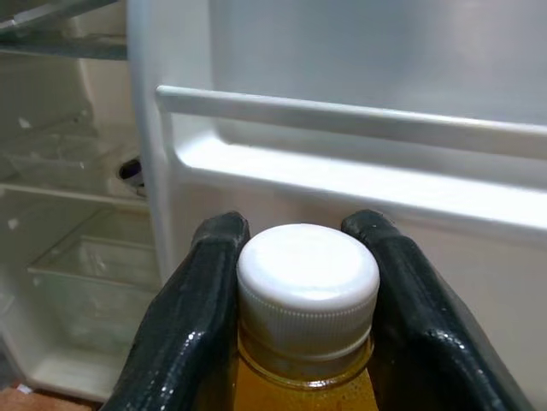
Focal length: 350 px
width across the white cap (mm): 26
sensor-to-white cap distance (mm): 64
